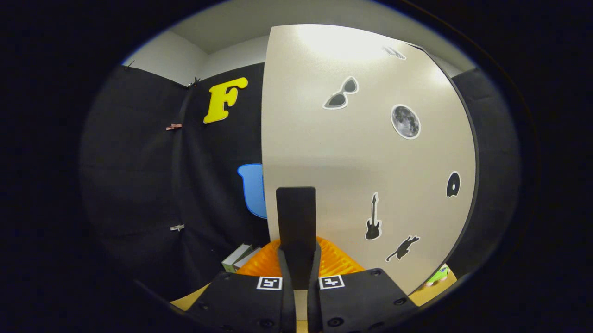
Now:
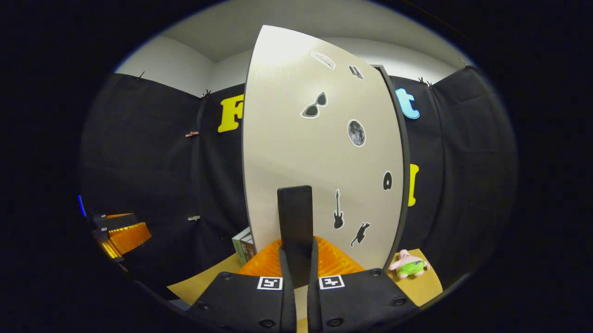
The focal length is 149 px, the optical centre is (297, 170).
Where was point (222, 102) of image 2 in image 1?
[211, 89]
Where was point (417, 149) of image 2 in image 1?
hidden
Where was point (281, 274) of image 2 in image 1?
on the gripper
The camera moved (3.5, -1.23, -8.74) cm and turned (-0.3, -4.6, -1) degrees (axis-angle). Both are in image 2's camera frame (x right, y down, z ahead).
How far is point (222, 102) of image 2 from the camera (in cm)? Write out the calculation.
In image 1: (211, 89)
Lens distortion: too large to triangulate
Estimated depth ≈ 59.9 cm
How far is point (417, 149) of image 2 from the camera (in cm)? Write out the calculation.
In image 1: hidden, so can't triangulate
Estimated depth ≈ 50.8 cm
